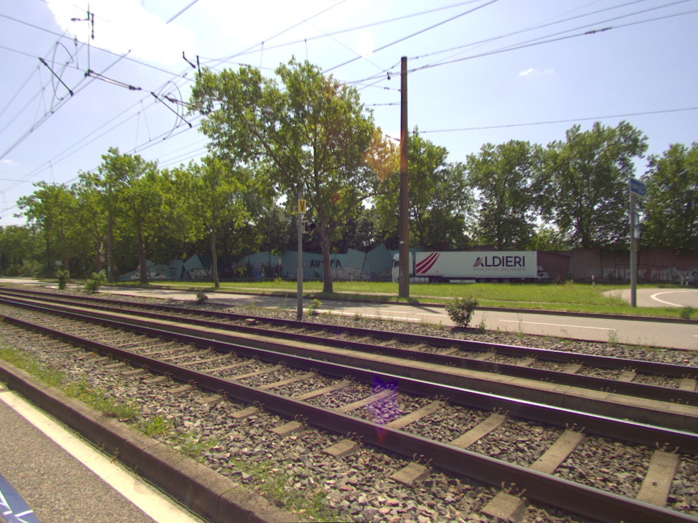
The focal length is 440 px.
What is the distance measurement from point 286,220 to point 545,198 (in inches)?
1422

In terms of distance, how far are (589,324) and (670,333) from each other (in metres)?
2.18

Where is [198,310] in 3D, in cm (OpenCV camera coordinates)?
(-536, 171, 1531)

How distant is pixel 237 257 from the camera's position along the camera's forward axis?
64663 millimetres

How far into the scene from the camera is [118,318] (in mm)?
12199

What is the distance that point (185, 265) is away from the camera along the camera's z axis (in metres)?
67.5

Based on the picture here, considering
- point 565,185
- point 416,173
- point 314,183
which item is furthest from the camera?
point 565,185

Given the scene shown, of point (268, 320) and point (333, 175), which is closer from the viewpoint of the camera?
point (268, 320)

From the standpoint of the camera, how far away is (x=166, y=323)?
472 inches

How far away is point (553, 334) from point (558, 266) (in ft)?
159

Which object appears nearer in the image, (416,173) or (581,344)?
(581,344)

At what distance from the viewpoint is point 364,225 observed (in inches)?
2404

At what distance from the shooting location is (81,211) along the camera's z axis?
46118mm

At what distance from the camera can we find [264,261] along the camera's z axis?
6378 centimetres

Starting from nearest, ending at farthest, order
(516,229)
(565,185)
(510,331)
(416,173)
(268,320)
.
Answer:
(510,331) → (268,320) → (416,173) → (565,185) → (516,229)

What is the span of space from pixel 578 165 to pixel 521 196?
679cm

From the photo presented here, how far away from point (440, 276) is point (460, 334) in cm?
4368

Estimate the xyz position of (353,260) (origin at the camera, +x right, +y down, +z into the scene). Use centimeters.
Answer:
(55, -9, 6044)

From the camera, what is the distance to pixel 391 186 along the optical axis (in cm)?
2616

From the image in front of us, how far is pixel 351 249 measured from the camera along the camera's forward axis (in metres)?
62.1

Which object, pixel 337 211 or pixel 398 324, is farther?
pixel 337 211

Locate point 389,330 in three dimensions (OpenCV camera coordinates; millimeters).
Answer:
(954, 1567, 10282)

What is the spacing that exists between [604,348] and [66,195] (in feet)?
171
